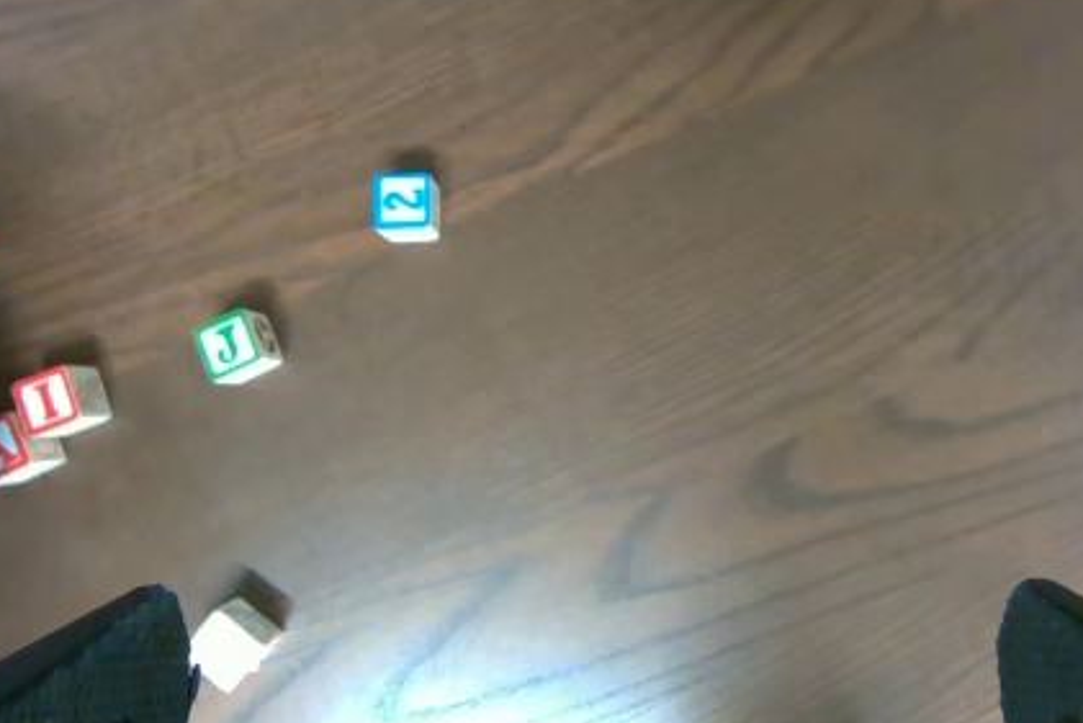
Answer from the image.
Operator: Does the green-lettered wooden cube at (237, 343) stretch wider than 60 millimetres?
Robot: No.
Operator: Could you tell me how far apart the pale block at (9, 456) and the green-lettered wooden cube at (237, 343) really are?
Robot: About 133 millimetres.
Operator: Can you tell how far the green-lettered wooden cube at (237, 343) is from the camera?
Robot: About 428 millimetres.
